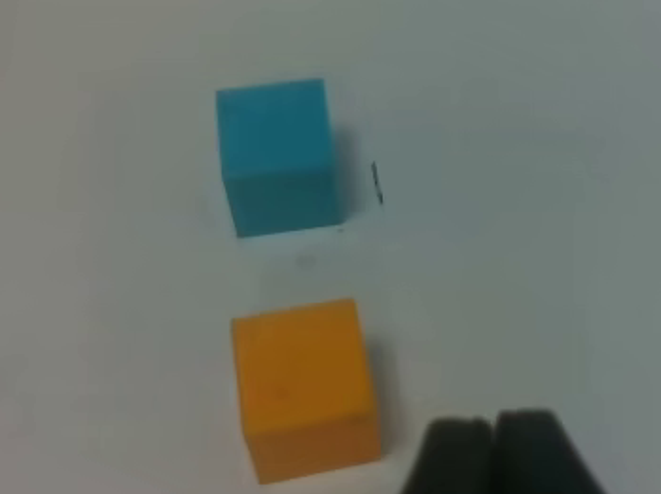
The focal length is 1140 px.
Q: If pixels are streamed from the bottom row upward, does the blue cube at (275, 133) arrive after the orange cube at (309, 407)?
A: yes
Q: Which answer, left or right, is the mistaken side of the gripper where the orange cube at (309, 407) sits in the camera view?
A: right
